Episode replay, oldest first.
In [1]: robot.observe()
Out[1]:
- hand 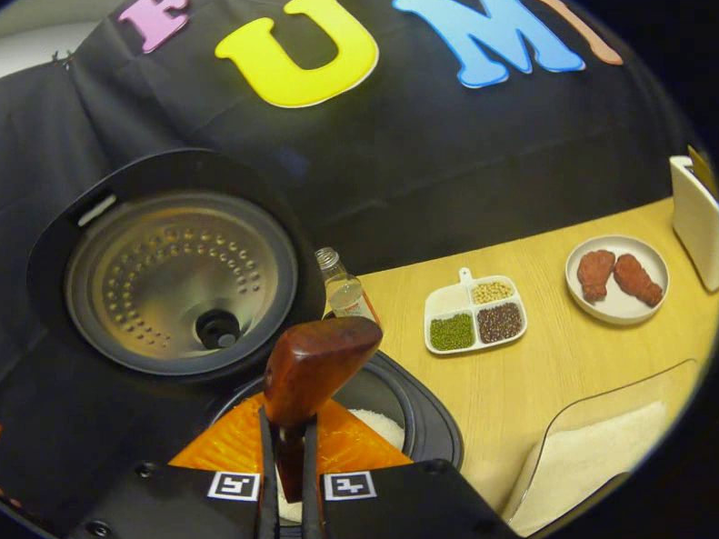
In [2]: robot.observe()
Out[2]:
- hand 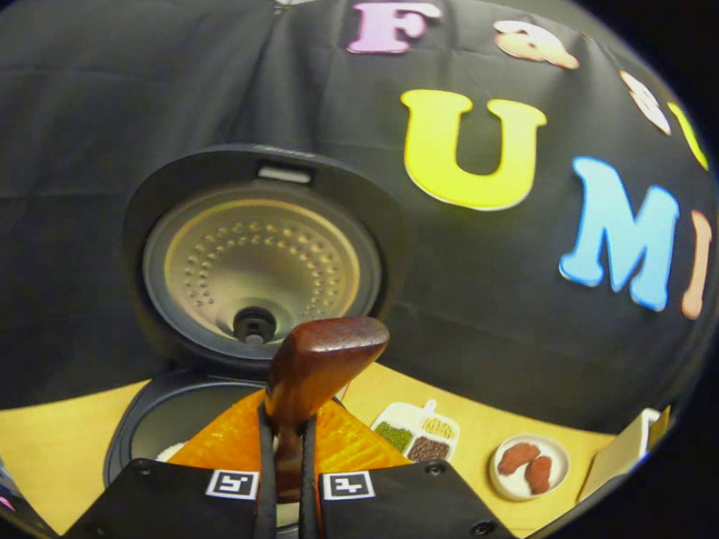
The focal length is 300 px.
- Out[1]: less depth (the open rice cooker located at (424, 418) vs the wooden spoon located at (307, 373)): wooden spoon
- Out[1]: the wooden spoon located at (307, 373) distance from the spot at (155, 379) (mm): 246
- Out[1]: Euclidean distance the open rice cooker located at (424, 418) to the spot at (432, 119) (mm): 585
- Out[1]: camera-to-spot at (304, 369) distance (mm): 77
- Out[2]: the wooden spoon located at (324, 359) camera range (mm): 76
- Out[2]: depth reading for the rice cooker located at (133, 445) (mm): 145
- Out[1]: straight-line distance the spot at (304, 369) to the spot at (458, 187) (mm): 611
